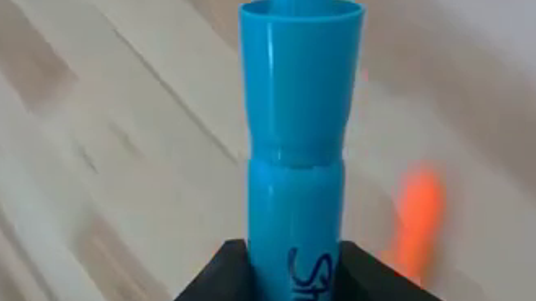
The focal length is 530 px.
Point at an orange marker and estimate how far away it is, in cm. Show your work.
Position in the image: (421, 204)
Opposite edges: (399, 220), (438, 229)
Apparent size = √((438 - 399)² + (229 - 220)²) = 40 px
Physical size ≈ 1.8 cm
Depth = focal length · physical size / apparent size = 530 · 1.8 / 40 = 23.9 cm
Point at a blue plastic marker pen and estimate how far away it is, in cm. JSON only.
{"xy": [300, 26], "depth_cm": 7.1}
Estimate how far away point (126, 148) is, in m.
0.331
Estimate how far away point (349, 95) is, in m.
0.080
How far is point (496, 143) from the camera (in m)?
0.231
